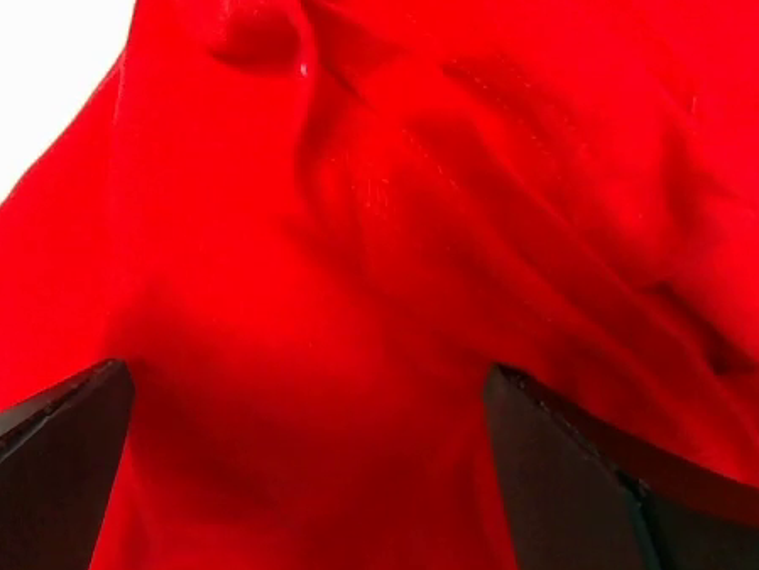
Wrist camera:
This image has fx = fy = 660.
- lateral move to align with the red cloth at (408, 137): Right 0.022 meters
